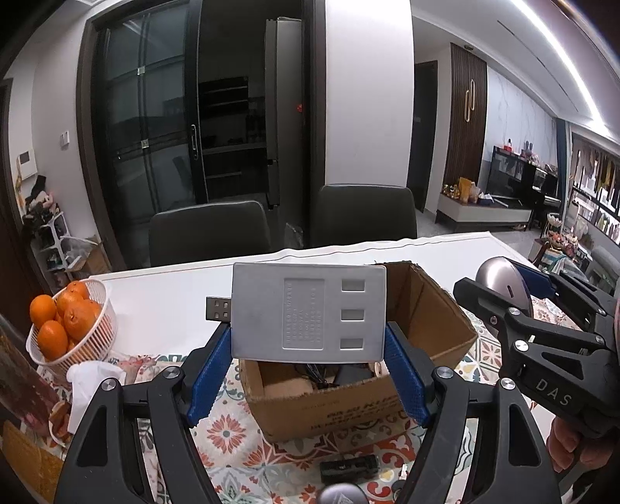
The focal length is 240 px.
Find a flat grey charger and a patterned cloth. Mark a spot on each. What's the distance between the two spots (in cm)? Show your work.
Flat grey charger: pixel (308, 312), depth ≈ 10.9 cm
Patterned cloth: pixel (229, 430), depth ≈ 24.3 cm
Offset in the image plane ≈ 22.1 cm
Depth offset = 24.3 - 10.9 = 13.4 cm
Total distance = √(offset in the image plane² + depth offset²) = √(22.1² + 13.4²) = 25.8 cm
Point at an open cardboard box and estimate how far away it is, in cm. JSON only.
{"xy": [426, 310], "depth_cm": 28.0}
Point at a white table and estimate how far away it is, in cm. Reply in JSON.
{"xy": [163, 294], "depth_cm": 46.5}
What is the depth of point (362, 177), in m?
1.39
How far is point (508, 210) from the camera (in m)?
2.24
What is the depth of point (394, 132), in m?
1.25
